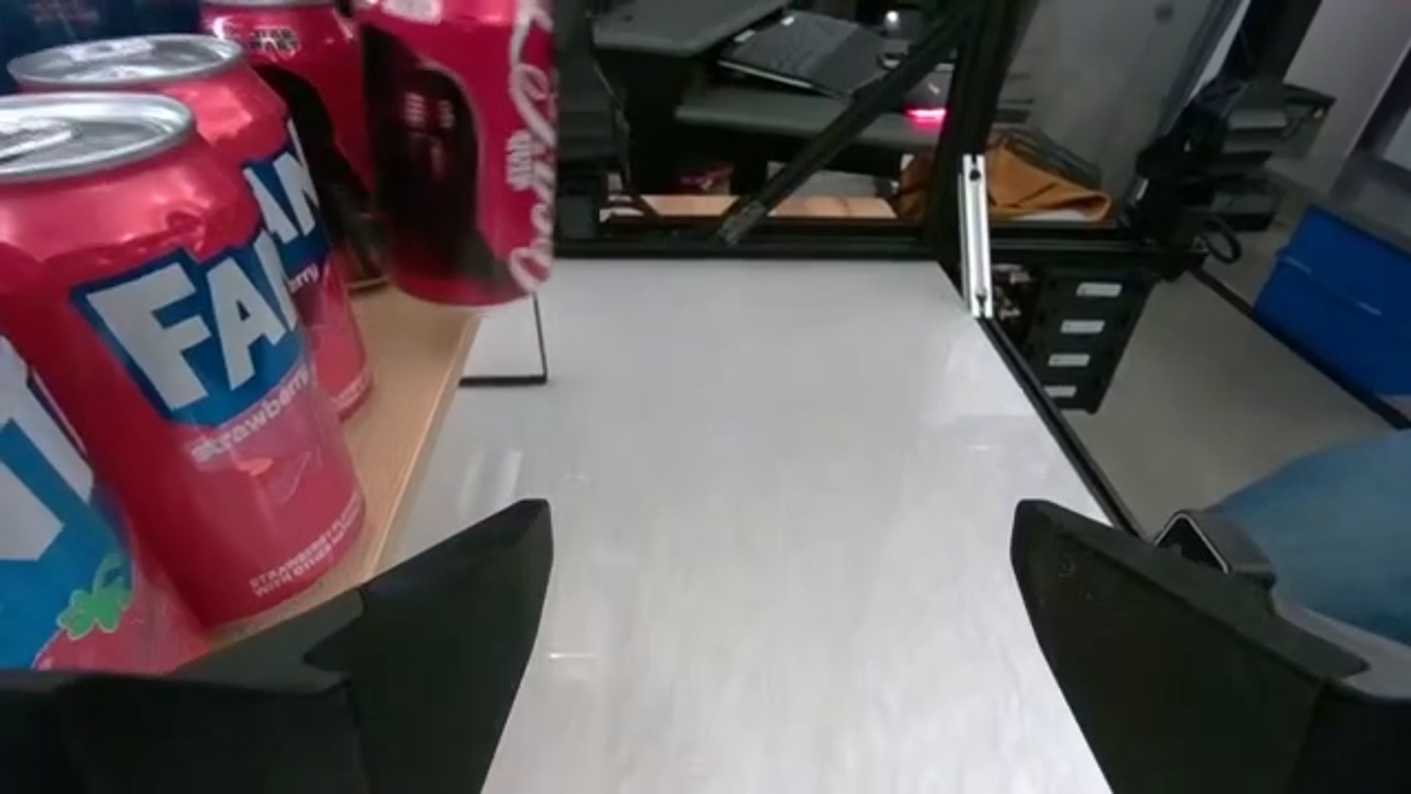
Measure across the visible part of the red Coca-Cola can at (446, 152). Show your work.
True size ≈ 6.1 cm
Opposite edges: (374, 155), (555, 148)
Size in the image = √((555 − 374)² + (155 − 148)²) = 181 px
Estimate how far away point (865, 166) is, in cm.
91.3
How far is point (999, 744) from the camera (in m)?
0.323
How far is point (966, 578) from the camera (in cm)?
39.8
